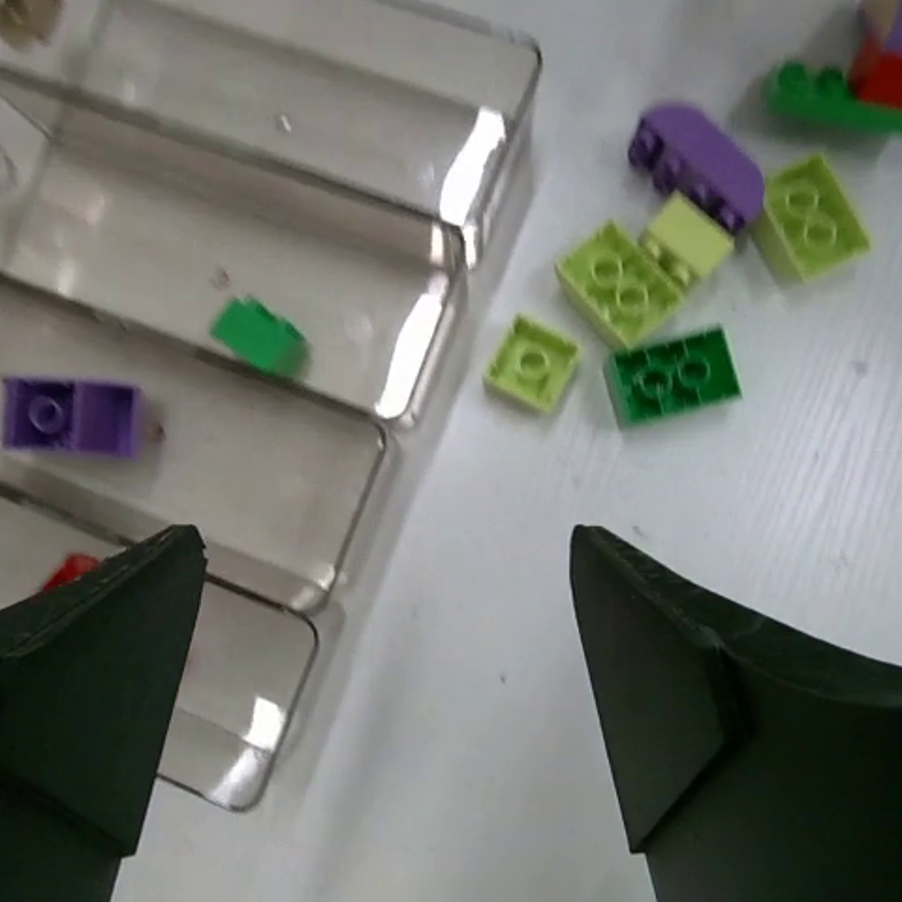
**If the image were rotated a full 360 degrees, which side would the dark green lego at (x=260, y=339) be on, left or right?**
Left.

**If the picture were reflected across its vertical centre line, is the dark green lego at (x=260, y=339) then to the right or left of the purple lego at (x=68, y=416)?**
Left.

